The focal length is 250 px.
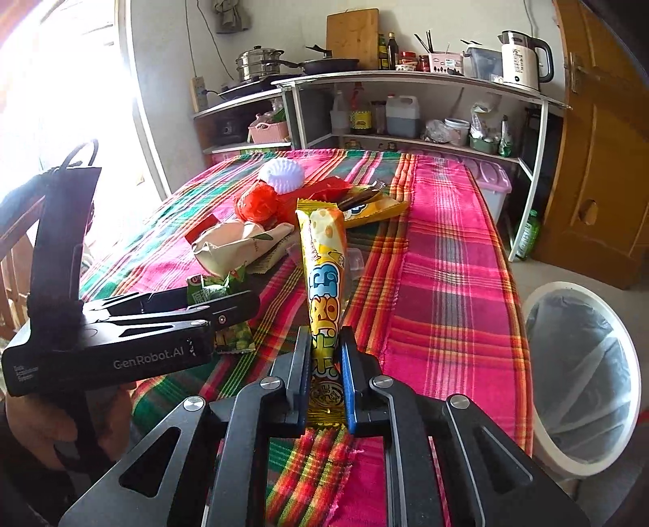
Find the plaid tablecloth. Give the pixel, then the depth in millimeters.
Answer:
(446, 263), 210 millimeters

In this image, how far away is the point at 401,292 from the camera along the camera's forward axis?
0.189 meters

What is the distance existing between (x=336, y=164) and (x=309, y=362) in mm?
417

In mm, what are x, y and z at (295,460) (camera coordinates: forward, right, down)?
(106, -14, 101)

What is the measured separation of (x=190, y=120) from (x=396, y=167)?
135.8cm

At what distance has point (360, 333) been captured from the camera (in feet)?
0.546

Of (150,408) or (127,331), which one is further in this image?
(150,408)

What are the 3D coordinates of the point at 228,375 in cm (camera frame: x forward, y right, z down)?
(15.3, -6.5, 7.0)

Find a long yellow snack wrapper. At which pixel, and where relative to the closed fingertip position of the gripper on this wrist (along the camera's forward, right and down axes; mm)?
[322,267], offset (-13, -1, -39)

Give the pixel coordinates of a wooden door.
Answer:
[600,141]

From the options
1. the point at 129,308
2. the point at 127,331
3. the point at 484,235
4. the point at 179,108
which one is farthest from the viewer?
the point at 179,108

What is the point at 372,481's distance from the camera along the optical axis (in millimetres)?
92

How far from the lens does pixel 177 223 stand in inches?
13.64

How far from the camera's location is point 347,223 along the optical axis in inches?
9.95

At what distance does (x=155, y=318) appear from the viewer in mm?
105

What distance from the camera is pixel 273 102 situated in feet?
3.244

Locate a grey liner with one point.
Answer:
[584, 376]

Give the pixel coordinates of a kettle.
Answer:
(521, 61)

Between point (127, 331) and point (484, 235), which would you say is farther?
point (484, 235)

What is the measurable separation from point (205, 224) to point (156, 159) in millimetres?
1297

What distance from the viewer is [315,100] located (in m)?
1.014

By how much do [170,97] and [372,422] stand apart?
158.3 cm
